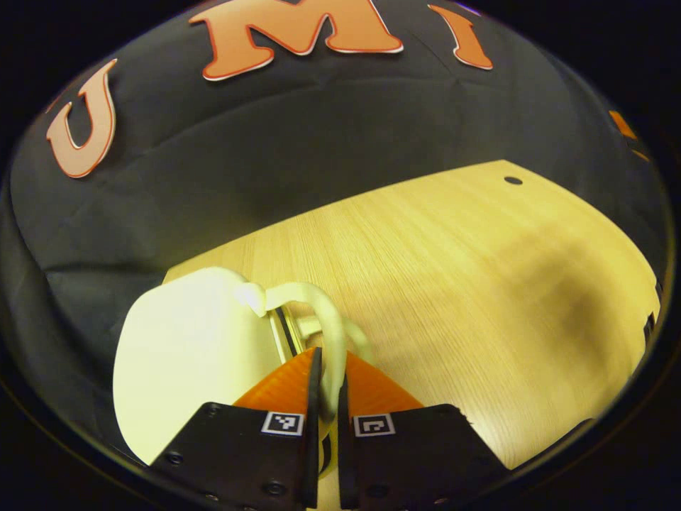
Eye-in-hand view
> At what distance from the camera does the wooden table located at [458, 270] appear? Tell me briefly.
The wooden table located at [458, 270] sits about 318 mm away.
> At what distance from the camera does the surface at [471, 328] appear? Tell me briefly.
The surface at [471, 328] sits about 246 mm away.
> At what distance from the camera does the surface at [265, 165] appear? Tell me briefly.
The surface at [265, 165] sits about 413 mm away.
